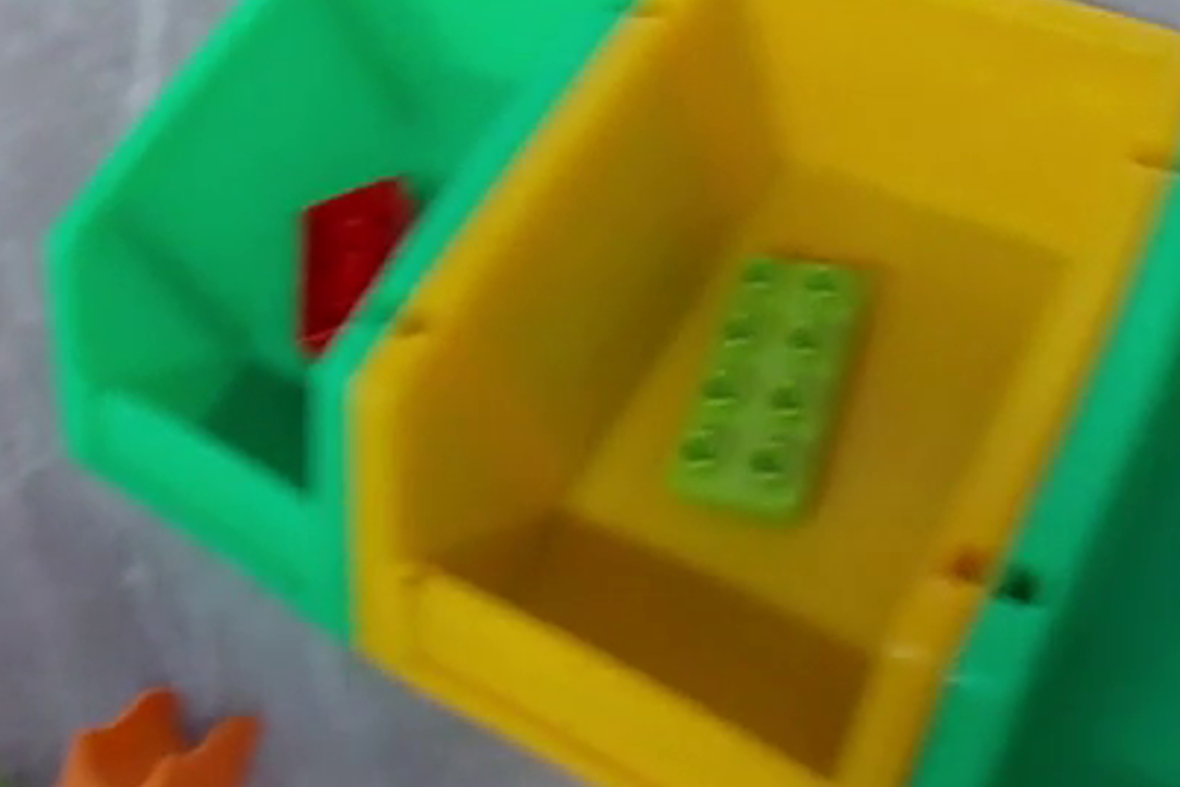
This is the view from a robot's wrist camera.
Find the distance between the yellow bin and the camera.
11.1 in
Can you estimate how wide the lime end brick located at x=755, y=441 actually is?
1.3 in
